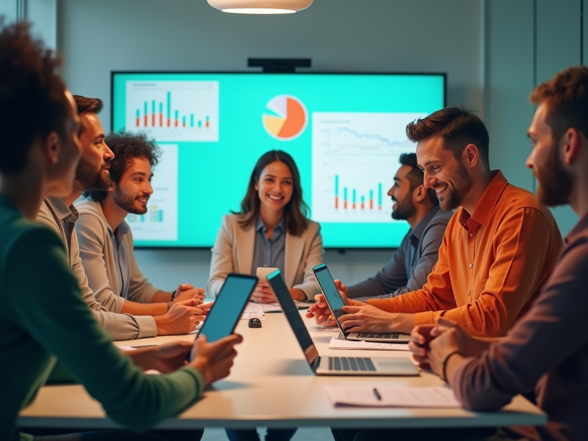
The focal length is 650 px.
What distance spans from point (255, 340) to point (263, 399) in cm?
75

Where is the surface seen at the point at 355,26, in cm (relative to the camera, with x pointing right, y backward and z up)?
(46, -489, 146)

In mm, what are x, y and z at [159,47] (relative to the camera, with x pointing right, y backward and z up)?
(-1009, -4895, 1303)

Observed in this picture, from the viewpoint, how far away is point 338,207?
490 cm

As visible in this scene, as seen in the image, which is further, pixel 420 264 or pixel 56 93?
pixel 420 264

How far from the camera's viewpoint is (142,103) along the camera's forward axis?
483 centimetres

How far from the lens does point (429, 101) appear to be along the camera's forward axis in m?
4.84

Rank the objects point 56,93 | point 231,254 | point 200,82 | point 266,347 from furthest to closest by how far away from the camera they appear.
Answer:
1. point 200,82
2. point 231,254
3. point 266,347
4. point 56,93

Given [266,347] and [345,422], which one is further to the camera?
[266,347]

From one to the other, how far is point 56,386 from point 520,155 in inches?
163

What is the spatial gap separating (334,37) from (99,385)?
4.10m

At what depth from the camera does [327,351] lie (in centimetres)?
206

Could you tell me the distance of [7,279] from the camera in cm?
117

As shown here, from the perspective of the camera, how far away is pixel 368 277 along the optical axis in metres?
4.96

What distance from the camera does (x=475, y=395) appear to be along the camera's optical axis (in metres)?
1.37

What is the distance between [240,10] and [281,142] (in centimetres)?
207

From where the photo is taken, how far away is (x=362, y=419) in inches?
52.8

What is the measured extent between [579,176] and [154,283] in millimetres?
3918

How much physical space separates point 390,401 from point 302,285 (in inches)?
83.3

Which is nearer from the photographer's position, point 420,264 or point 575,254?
point 575,254

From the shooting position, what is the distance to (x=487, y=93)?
16.2ft

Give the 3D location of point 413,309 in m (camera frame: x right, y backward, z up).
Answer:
(0.49, -2.64, -0.36)

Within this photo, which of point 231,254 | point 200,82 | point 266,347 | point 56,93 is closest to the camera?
point 56,93
